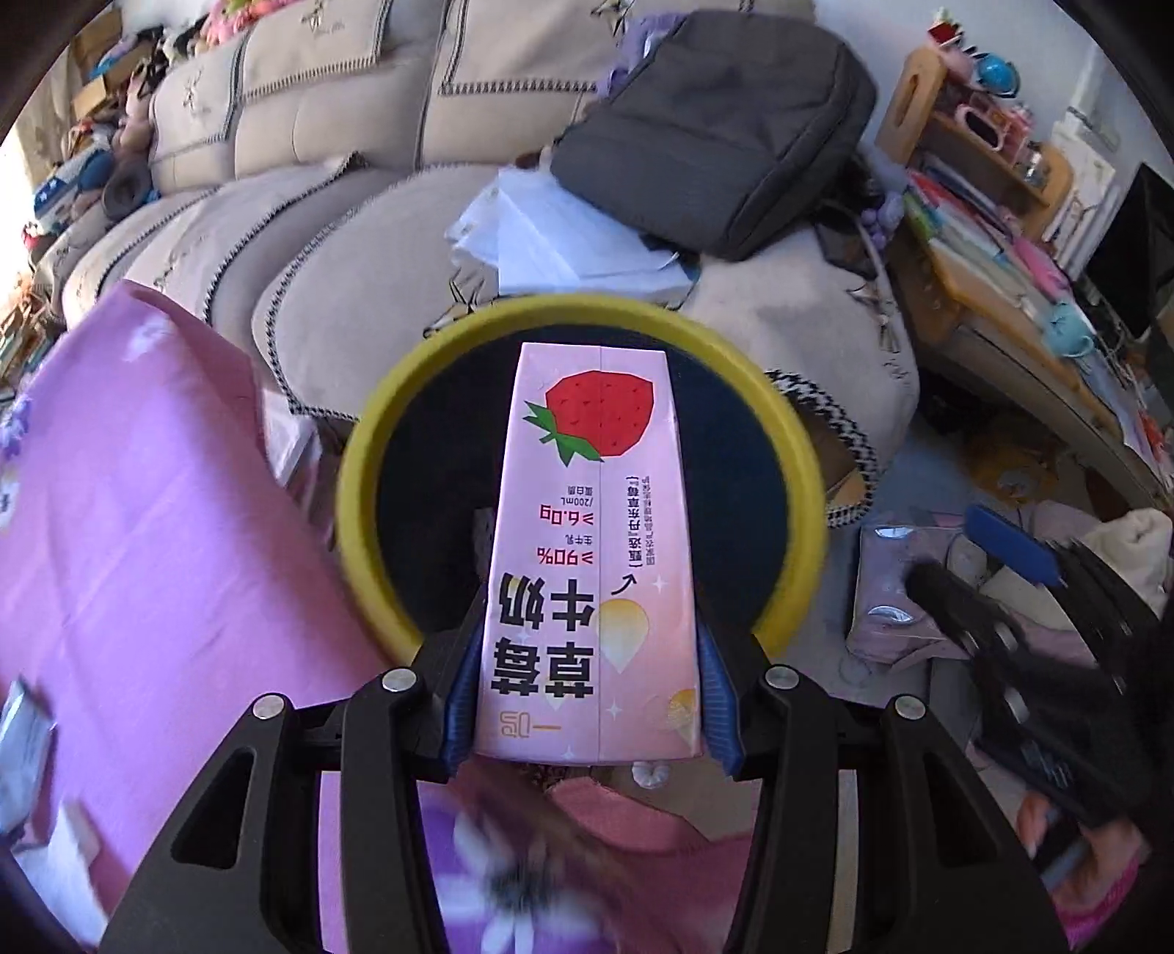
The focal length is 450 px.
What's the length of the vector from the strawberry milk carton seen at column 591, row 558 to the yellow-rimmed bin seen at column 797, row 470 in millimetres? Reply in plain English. Somewhere around 155 millimeters.
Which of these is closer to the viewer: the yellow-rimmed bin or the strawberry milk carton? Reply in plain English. The strawberry milk carton is nearer.
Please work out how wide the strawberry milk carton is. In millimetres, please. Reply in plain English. 47 millimeters
